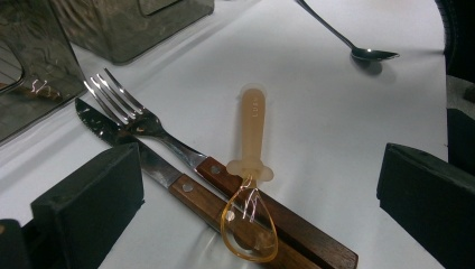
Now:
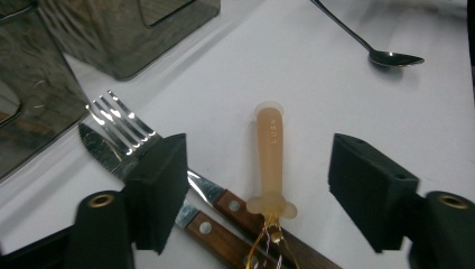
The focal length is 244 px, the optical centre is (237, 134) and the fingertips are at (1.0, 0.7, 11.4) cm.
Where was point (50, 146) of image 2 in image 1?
[49, 117]
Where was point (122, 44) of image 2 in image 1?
[120, 33]
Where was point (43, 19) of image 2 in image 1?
[50, 4]
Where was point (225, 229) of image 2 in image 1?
[206, 189]
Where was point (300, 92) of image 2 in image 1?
[284, 79]
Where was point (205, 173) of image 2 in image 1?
[191, 144]
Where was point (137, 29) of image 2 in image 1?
[134, 18]
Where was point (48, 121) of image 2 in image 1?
[47, 95]
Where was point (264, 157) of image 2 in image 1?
[245, 127]
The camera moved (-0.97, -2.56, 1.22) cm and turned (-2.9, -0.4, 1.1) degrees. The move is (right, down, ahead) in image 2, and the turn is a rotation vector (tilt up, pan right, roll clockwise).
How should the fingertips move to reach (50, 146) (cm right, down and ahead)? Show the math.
In image 1: (49, 117)
Lens distortion: small
Corrected for the turn = (49, 117) rotated by (2.9, 0.4, -1.1) degrees = (50, 108)
Parallax in y = 108 - 146 = -38 px
Pixels from centre = 108 - 134 = -26 px
Depth = (focal length * move down - pixels from centre * move ahead) / parallax = (244 * (-2.56) - (-26) * 1.22) / (-38) = (-624.64 - (-31.72)) / (-38) = -592.92 / (-38) = 15.6 cm
Right of the camera = (x - centre x) * depth / focal length = (50 - 237) * 15.6 / 244 = -12.0 cm
Down from the camera = (y - centre y) * depth / focal length = (146 - 134) * 15.6 / 244 = 0.8 cm
From the fingertips = (right, down, depth) - fingertips = (-12.0, 0.8, 15.6) - (1.0, 0.7, 11.4) = (-13.0, 0.1, 4.2) cm
Would the fingertips close on that exact spot? no
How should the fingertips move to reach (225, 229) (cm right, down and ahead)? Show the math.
In image 1: (206, 189)
Lens distortion: small
Corrected for the turn = (206, 189) rotated by (2.9, 0.4, -1.1) degrees = (209, 177)
Parallax in y = 177 - 229 = -52 px
Pixels from centre = 177 - 134 = 43 px
Depth = (focal length * move down - pixels from centre * move ahead) / parallax = (244 * (-2.56) - 43 * 1.22) / (-52) = (-624.64 - 52.46) / (-52) = -677.1 / (-52) = 13.0 cm
Right of the camera = (x - centre x) * depth / focal length = (225 - 237) * 13.0 / 244 = -0.6 cm
Down from the camera = (y - centre y) * depth / focal length = (229 - 134) * 13.0 / 244 = 5.1 cm
From the fingertips = (right, down, depth) - fingertips = (-0.6, 5.1, 13.0) - (1.0, 0.7, 11.4) = (-1.6, 4.4, 1.6) cm
Would the fingertips close on that exact spot? no
